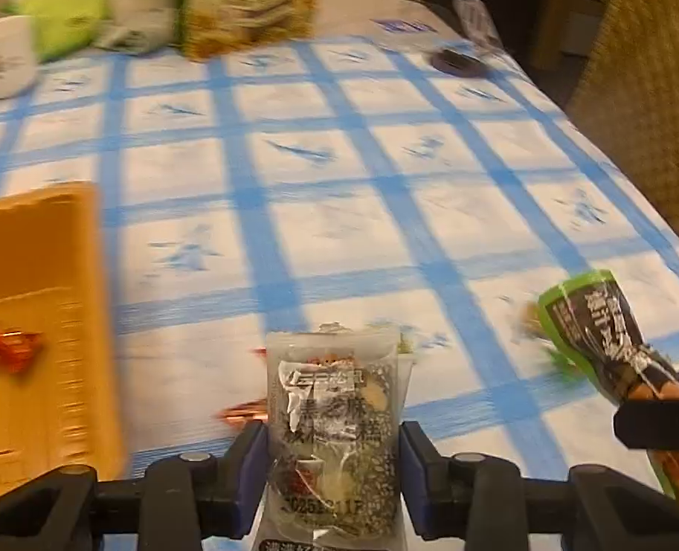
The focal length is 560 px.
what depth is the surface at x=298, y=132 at 51.5 cm
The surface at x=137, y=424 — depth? 28.3 cm
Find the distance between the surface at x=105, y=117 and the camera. 51.5 cm
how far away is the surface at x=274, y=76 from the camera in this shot 60.7 cm
